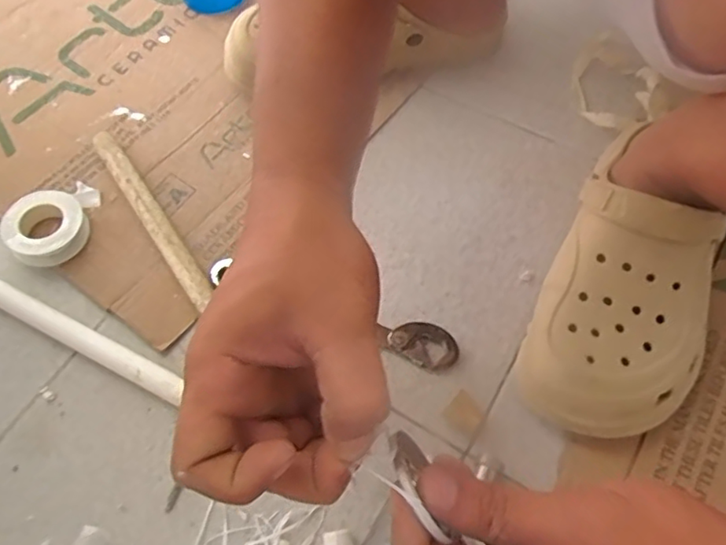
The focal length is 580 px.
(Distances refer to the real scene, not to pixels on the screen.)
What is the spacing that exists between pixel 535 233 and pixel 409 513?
34.4 cm

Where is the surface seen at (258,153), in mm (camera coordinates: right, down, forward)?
(-46, -52, 254)

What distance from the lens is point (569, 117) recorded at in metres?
0.576

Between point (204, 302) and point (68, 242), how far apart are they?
13.0cm

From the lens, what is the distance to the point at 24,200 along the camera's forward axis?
481 mm

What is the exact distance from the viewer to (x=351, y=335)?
21.9 cm

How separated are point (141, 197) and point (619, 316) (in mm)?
392

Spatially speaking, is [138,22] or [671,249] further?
[138,22]

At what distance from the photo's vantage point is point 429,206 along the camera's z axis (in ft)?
1.733

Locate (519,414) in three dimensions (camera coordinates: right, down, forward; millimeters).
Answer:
(117, 106, 444)

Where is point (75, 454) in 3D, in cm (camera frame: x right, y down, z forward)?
(-21.4, 13.5, 42.0)

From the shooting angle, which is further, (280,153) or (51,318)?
(51,318)

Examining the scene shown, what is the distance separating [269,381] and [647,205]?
30.5 centimetres

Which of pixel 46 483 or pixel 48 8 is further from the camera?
pixel 48 8

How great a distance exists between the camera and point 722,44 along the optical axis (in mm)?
281

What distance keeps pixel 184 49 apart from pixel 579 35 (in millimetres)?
405

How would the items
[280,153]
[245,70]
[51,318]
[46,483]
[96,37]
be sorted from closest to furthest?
[280,153] < [46,483] < [51,318] < [245,70] < [96,37]

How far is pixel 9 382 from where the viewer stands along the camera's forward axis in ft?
1.449

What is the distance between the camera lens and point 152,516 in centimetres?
39.8

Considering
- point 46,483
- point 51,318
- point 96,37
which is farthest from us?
point 96,37

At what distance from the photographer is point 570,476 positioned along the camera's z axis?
417 millimetres

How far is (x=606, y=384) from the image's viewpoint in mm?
396

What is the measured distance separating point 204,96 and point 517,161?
31.3cm
